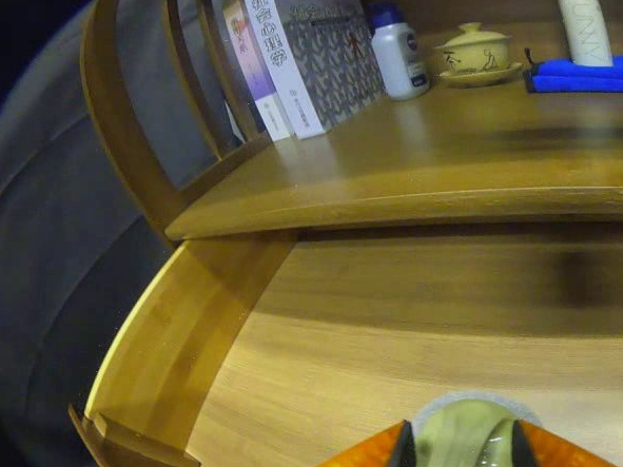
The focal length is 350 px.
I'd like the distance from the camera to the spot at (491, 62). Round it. about 26 cm
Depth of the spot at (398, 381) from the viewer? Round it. about 19 cm
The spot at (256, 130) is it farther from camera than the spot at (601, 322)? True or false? true
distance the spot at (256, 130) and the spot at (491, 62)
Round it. about 25 cm
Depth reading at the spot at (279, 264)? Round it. about 36 cm
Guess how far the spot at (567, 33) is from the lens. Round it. about 22 cm
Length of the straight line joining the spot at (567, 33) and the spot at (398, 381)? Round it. about 39 cm
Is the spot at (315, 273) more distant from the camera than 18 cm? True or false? true
